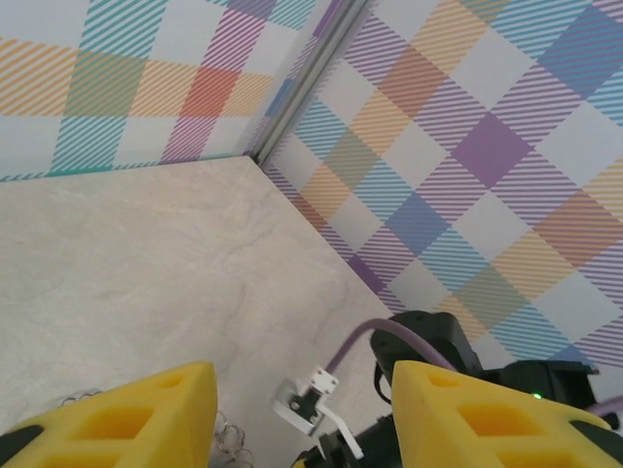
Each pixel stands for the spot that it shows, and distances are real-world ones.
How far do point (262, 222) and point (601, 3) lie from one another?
0.567 metres

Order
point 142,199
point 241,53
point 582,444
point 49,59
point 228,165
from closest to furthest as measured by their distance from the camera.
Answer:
point 582,444, point 49,59, point 142,199, point 241,53, point 228,165

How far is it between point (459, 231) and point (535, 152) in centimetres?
17.0

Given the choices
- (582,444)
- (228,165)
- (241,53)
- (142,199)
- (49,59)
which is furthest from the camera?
(228,165)

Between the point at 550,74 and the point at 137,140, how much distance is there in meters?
0.612

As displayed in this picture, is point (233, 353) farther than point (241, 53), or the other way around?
point (241, 53)

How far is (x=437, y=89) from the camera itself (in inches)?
26.16

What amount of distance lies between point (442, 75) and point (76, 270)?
1.980 feet

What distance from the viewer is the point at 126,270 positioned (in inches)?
18.30

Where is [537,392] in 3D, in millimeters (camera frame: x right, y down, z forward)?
(169, 118, 301)

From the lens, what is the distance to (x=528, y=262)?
65.0 cm

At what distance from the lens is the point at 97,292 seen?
424mm

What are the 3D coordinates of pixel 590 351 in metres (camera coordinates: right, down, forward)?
(0.437, 0.184, 0.631)

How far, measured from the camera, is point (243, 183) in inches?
28.72

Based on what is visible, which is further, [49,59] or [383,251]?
[383,251]

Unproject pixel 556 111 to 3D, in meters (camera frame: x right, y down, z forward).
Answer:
(0.358, -0.179, 0.586)

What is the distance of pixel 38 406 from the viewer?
1.059 feet

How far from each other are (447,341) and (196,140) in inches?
21.69

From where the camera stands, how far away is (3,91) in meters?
0.396

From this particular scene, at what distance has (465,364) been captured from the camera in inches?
11.43

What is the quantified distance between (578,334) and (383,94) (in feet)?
1.665

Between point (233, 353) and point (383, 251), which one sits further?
point (383, 251)

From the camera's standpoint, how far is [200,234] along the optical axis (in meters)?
0.576
